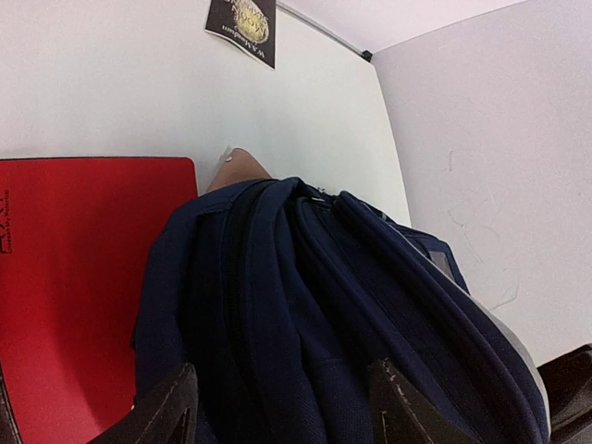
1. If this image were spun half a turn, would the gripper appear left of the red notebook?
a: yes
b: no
a: yes
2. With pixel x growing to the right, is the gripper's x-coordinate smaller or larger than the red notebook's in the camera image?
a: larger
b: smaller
a: larger
